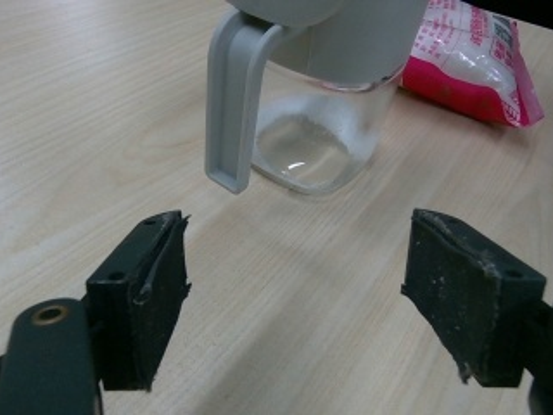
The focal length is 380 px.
- real distance the point at (73, 94) to the point at (166, 18): 14.4 cm
- packet (x, y): (474, 52)
